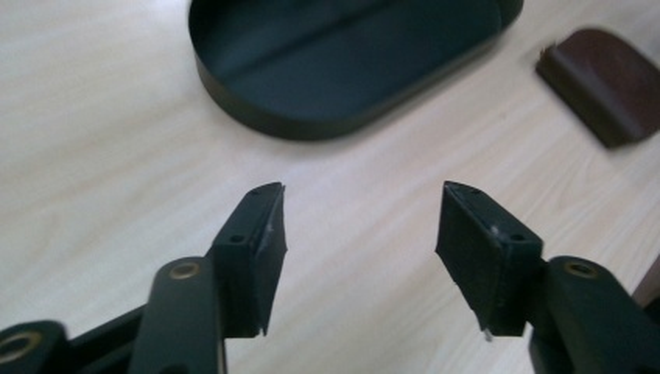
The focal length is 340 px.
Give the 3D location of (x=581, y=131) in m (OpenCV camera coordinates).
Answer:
(0.211, -0.047, 0.282)

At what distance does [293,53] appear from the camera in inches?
9.94

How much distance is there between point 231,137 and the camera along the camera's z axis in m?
0.218

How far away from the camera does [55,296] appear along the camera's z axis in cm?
16.7

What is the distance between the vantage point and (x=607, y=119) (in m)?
0.266

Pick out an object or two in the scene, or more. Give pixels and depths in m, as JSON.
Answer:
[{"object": "pouch", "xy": [607, 83], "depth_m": 0.270}, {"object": "tray", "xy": [343, 63], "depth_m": 0.259}]

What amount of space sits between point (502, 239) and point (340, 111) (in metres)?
0.184

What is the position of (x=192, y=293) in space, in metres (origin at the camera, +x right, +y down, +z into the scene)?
(-0.025, 0.020, 0.062)

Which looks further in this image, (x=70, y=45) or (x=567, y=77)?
(x=567, y=77)

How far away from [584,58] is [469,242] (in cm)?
28.7

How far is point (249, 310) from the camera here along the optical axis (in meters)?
0.074

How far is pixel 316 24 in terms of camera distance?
0.268 m

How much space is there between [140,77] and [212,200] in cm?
10.0

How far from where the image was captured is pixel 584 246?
23.9 centimetres

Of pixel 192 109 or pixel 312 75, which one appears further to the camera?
pixel 312 75

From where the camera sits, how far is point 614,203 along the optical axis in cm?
25.9

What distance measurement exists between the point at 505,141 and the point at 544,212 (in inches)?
2.38

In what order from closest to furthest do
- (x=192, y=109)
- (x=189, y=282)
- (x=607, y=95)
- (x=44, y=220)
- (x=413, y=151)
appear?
(x=189, y=282), (x=44, y=220), (x=192, y=109), (x=413, y=151), (x=607, y=95)
